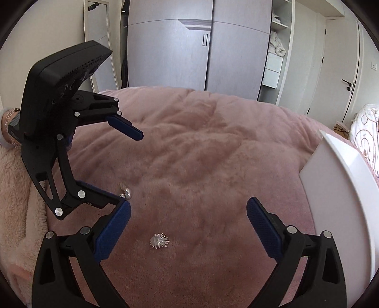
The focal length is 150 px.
nearer the camera? the surface at (172, 195) or the spiky silver brooch near (159, 241)
The spiky silver brooch near (159, 241) is nearer the lens.
whats closer to the camera the surface at (182, 39) or the surface at (112, 108)
The surface at (112, 108) is closer to the camera.
What's the distance to the surface at (218, 226) from the camera position in centimetres?
That's 15.4 centimeters.
Quick one: how much further out is the wardrobe near (196, 47) than the surface at (77, 169) in centimetres?
My estimate is 95.4 centimeters.
